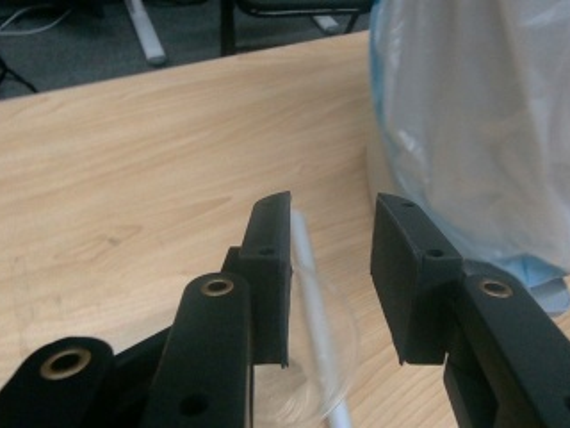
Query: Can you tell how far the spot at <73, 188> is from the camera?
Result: Roughly 31.3 centimeters from the viewpoint.
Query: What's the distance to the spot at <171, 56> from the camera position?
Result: The spot at <171, 56> sits about 146.1 centimeters away.
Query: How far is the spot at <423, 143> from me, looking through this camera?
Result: It's roughly 20.5 centimeters from the lens.
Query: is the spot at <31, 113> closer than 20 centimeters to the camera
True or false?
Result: false
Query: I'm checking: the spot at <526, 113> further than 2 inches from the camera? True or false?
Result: true
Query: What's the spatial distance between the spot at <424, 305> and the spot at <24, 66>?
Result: Just about 169.9 centimeters.
